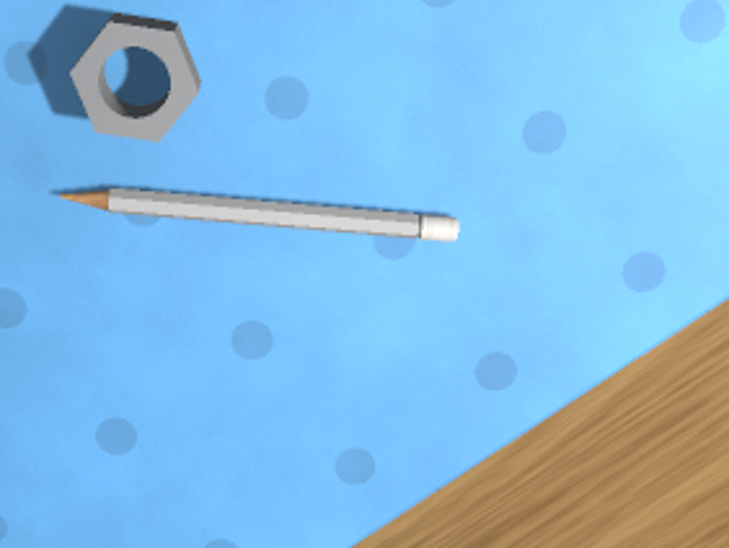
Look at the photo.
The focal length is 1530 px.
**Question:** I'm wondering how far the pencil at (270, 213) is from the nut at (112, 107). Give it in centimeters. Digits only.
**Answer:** 5.7

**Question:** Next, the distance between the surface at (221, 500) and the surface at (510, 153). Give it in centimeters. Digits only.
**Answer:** 14.5

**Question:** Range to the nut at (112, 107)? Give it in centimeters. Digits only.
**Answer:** 43.6

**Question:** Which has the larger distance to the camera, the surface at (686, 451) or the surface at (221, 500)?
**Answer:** surface at (686, 451)

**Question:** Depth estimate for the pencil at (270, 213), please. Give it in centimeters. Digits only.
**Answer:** 45.6

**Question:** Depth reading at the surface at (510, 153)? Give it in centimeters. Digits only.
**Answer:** 46.2

